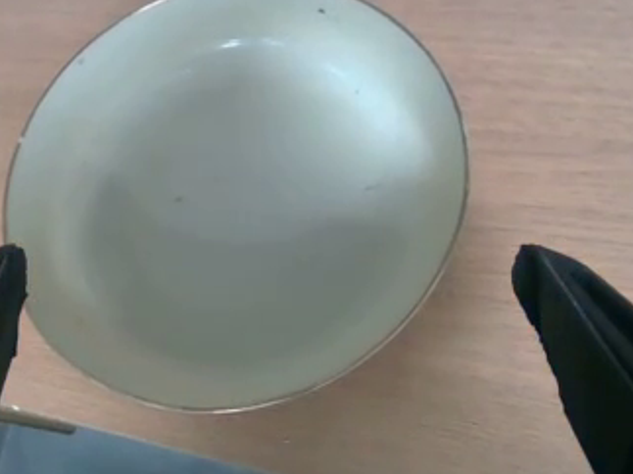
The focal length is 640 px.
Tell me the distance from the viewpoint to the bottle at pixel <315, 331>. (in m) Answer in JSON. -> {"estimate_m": null}
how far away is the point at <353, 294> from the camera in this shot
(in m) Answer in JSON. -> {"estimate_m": 0.209}
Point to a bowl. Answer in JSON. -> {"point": [240, 190]}
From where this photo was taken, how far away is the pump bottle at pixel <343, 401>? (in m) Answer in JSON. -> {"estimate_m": null}
